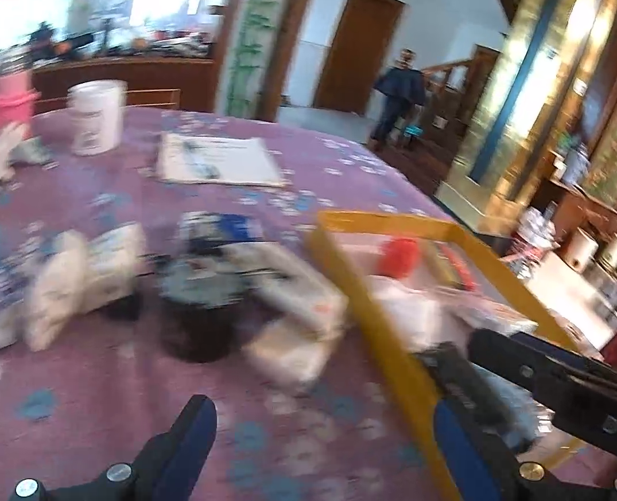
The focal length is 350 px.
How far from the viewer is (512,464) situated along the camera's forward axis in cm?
6.4

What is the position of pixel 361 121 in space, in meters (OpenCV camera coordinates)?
(0.731, -1.883, 4.811)

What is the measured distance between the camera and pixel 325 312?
242 mm

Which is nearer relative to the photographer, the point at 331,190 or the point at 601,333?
the point at 331,190

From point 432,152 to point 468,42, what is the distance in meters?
2.994

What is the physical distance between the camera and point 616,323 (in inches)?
87.43

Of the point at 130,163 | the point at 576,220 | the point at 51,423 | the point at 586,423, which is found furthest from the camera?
the point at 576,220

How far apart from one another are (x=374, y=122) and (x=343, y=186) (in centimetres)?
483.9

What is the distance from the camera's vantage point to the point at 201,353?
8.74 inches

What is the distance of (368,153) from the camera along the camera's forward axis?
76.2 centimetres

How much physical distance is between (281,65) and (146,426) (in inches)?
52.52

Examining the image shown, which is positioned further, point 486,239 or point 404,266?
point 486,239

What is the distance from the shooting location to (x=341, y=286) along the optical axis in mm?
313

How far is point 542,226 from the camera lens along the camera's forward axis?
207.0 centimetres

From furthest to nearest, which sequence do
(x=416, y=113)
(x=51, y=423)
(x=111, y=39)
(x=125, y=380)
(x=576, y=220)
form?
(x=416, y=113), (x=576, y=220), (x=111, y=39), (x=125, y=380), (x=51, y=423)

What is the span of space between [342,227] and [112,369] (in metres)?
0.272

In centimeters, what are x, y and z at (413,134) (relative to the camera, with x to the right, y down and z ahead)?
(103.3, -119.5, 332.6)

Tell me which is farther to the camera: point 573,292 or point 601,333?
point 573,292

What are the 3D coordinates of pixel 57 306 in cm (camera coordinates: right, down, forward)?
(-16.4, 2.9, 18.5)

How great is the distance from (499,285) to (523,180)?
2.041 meters

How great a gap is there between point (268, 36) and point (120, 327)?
1.342 m

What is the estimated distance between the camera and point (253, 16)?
1140 mm

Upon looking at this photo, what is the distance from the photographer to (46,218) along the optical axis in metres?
0.316
